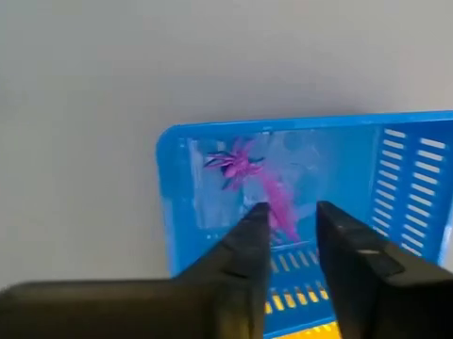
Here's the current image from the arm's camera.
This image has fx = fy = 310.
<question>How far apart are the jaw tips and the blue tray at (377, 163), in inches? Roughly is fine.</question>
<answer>The gap between the jaw tips and the blue tray at (377, 163) is about 5 inches.</answer>
